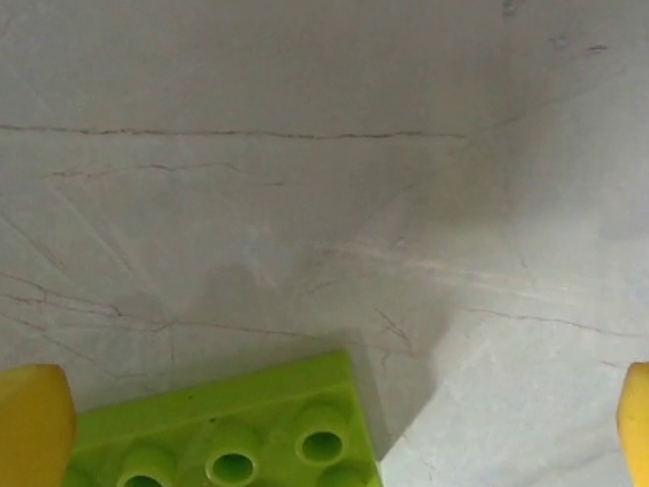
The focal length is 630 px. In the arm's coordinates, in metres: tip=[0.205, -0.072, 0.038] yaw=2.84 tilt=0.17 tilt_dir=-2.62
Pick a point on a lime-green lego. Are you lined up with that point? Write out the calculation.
Lime-green lego: at (243, 459)
Going straight down, the gripper lands at: (328, 310)
Gap right in the picture ≈ -0.017 m
Gap up in the picture ≈ -0.026 m
Picture right, in the arm's axes = (cos(yaw), sin(yaw)) = (cos(2.84), sin(2.84)) = (-0.955, 0.297)
Picture up, in the arm's axes = (-sin(yaw), cos(yaw)) = (-0.297, -0.955)
Move = gap right · picture right + gap up · picture up = -0.017 · (-0.955, 0.297) + (-0.026) · (-0.297, -0.955) = (0.024, 0.020) m
Goal = tip + move = (0.205, -0.072) + (0.024, 0.020) = (0.229, -0.052) m
Length of the move = √(0.024² + 0.020²) = 0.031 m
Lined up (within 0.02 m)? 0.031 ≥ 0.02, so no
